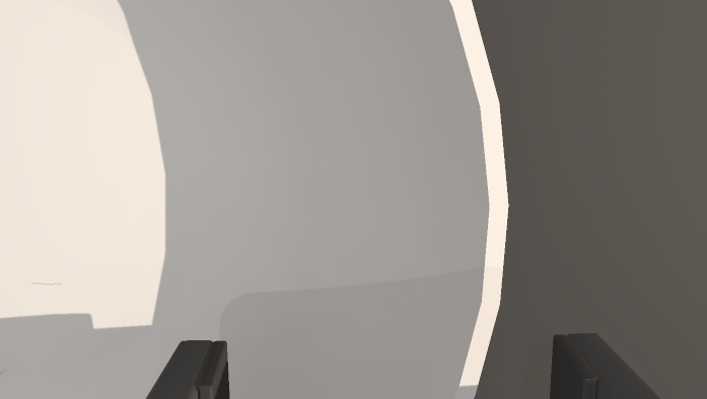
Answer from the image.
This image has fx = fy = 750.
At what distance from the camera does the bowl located at <202, 189> appear?
a) 15.2 cm
b) 56.4 cm
c) 29.2 cm
d) 7.9 cm
a
I'm trying to figure out if the spot at pixel <642, 70> or the spot at pixel <329, 49> is closer to the camera. Which?
a) the spot at pixel <329, 49>
b) the spot at pixel <642, 70>
a
Kindly provide the distance between the bowl located at <202, 189> and the spot at pixel <535, 323>.
a) 77.6 cm
b) 7.7 cm
c) 36.0 cm
d) 16.7 cm
b
